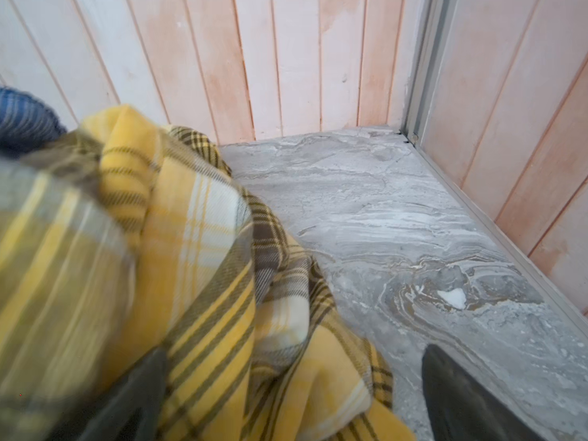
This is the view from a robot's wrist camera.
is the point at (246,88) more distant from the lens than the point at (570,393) yes
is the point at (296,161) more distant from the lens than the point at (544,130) yes
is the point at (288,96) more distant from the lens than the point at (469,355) yes
